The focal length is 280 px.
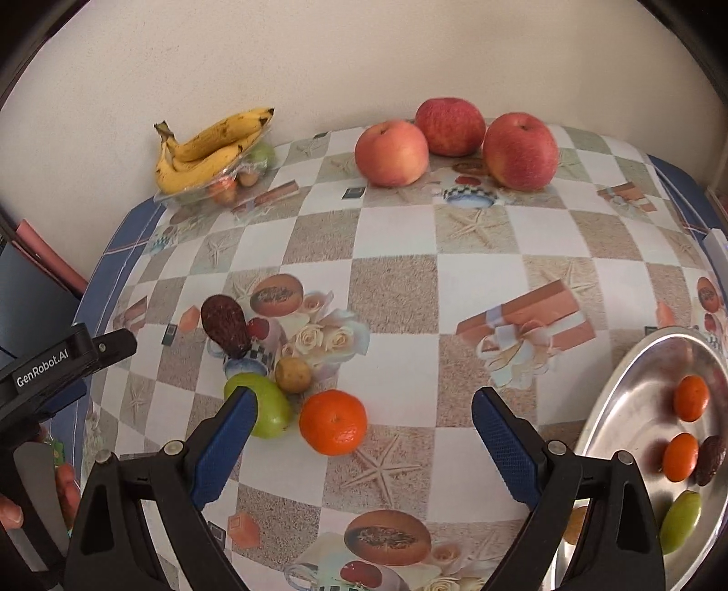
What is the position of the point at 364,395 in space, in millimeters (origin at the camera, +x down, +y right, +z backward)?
(54, 1, -176)

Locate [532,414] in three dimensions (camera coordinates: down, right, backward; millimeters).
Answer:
(63, 105, -142)

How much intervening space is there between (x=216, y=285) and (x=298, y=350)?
0.13 metres

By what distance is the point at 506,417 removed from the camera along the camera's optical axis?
3.30 inches

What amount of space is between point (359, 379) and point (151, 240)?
1.400 feet

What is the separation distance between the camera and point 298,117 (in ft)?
1.08

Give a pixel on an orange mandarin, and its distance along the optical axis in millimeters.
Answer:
(333, 423), 142 millimeters

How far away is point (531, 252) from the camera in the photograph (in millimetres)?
183

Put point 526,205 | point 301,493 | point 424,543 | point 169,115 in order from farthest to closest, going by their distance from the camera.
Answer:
point 169,115
point 526,205
point 301,493
point 424,543

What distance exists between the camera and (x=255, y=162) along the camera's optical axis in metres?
0.30

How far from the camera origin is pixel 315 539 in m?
0.13

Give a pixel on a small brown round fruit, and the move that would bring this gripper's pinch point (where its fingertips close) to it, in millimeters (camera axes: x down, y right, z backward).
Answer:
(294, 374), offset (3, -45, -43)

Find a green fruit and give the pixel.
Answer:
(681, 523)

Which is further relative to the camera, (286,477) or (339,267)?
(339,267)

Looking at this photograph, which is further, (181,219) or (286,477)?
(181,219)

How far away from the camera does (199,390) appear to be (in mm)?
207

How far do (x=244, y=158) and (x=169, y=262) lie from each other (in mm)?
165

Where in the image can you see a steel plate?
(628, 409)

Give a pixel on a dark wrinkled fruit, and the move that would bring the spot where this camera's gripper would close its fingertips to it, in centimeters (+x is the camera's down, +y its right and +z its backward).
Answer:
[225,331], offset (-2.2, -10.6, -6.8)

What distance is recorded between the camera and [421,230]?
217mm

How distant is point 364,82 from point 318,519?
18.05 inches

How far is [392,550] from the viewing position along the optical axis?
123 mm
